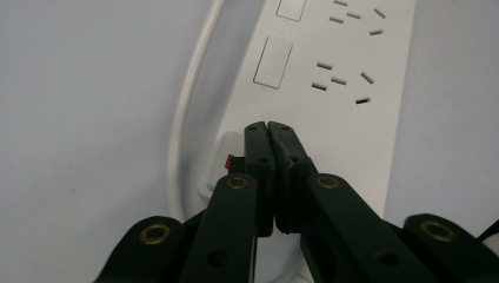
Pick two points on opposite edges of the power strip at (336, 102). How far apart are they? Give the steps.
Actual size ~ 8.3 cm
Edges: (234, 88), (398, 111)
Size in the image = sqrt((398 - 234)**2 + (111 - 88)**2) = 166 px
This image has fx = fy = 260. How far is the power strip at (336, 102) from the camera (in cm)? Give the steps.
Distance from the camera = focal length * actual size / size in the image = 260 * 8.3 / 166 = 13.0 cm
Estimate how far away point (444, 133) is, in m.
0.151
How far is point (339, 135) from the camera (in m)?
0.123
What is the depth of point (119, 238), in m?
0.131
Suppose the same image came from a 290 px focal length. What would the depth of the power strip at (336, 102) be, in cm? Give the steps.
Distance from the camera = focal length * actual size / size in the image = 290 * 8.3 / 166 = 14.5 cm
